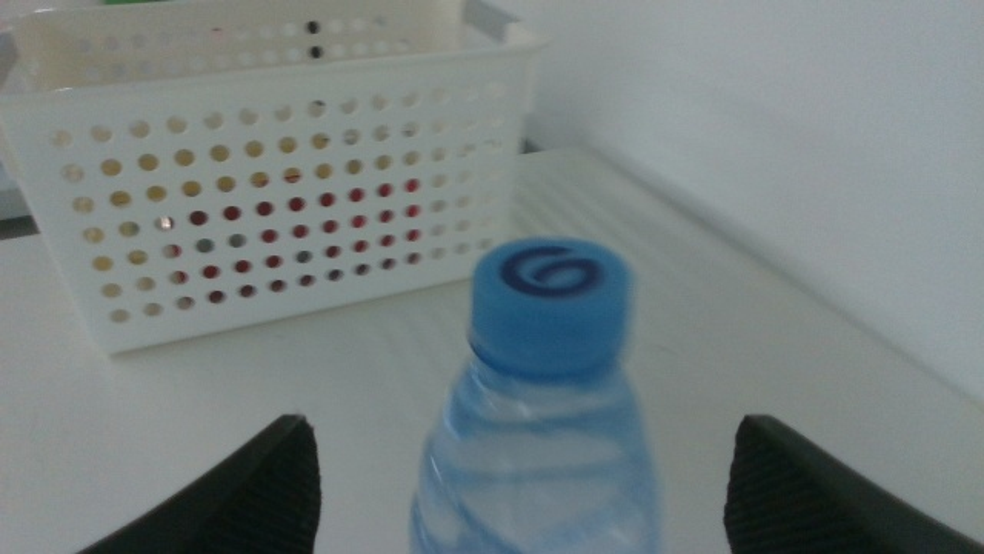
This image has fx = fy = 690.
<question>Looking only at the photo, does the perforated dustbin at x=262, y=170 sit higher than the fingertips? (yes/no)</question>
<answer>Yes.</answer>
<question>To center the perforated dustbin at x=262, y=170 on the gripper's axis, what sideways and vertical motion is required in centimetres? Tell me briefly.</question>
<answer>Adjust 11.7 cm to the left and 0.4 cm up.</answer>
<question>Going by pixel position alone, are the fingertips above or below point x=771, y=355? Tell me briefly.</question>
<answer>In the frame, the fingertips are below point x=771, y=355.</answer>
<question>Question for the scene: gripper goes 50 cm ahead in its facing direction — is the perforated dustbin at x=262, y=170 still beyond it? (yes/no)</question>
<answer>no</answer>
